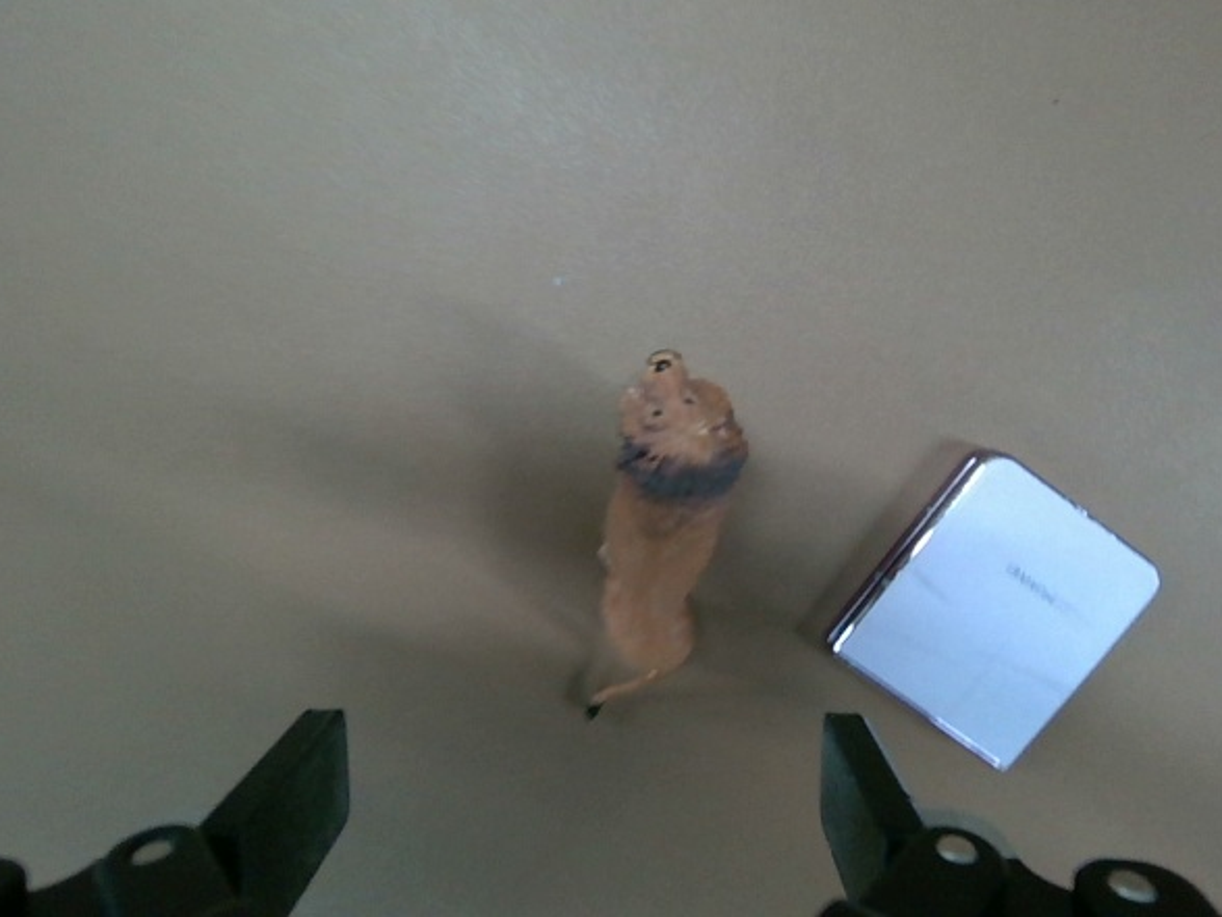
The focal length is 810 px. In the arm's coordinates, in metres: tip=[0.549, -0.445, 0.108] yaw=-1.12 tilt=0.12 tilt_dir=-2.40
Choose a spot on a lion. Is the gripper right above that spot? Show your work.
Lion: pixel (663, 543)
Spot straight below the gripper: (596, 535)
Offset right in the image ≈ 0.021 m
Offset up in the image ≈ 0.013 m
Image right, in the arm's axes = (cos(yaw), sin(yaw)) = (cos(-1.12), sin(-1.12)) = (0.436, -0.900)
Image up, in the arm's axes = (-sin(yaw), cos(yaw)) = (0.900, 0.436)
Move = offset right · image right + offset up · image up = 0.021 · (0.436, -0.900) + 0.013 · (0.900, 0.436) = (0.021, -0.013) m
Goal = tip + move = (0.549, -0.445) + (0.021, -0.013) = (0.570, -0.458) m
Distance to move = √(0.021² + (-0.013)²) = 0.025 m
Lined up (within 0.02 m)? 0.025 ≥ 0.02, so no
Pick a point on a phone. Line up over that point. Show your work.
Phone: pixel (996, 606)
Spot straight below the gripper: (596, 535)
Offset right in the image ≈ 0.139 m
Offset up in the image ≈ -0.026 m
Image right, in the arm's axes = (cos(yaw), sin(yaw)) = (cos(-1.12), sin(-1.12)) = (0.436, -0.900)
Image up, in the arm's axes = (-sin(yaw), cos(yaw)) = (0.900, 0.436)
Move = offset right · image right + offset up · image up = 0.139 · (0.436, -0.900) + (-0.026) · (0.900, 0.436) = (0.037, -0.136) m
Goal = tip + move = (0.549, -0.445) + (0.037, -0.136) = (0.586, -0.581) m
Distance to move = √(0.037² + (-0.136)²) = 0.141 m
Lined up to begin with (within 0.02 m)? 0.141 ≥ 0.02, so no
